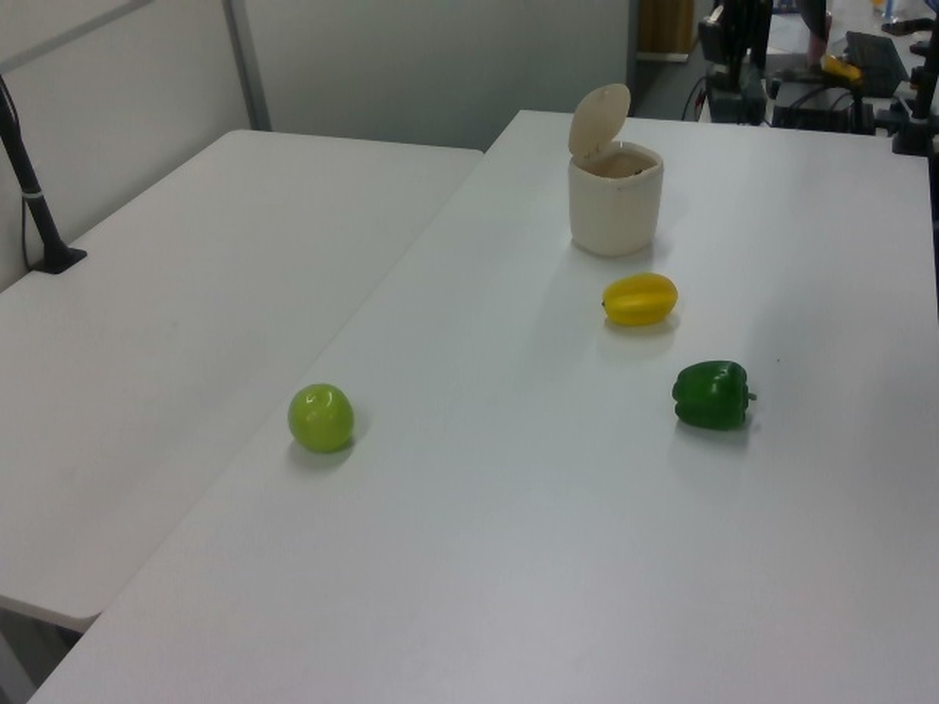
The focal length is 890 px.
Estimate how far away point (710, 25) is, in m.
1.029
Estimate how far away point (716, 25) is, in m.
1.025
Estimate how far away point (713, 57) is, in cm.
107.2
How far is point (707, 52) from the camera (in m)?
1.069
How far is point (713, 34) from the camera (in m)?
1.031
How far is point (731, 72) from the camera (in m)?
1.093
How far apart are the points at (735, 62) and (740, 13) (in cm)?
7.1
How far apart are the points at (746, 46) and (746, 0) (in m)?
0.058
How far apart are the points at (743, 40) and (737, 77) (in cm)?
4.5
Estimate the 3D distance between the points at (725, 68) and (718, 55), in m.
0.033
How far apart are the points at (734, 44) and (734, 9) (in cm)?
4.2
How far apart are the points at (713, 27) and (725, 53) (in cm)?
4.6
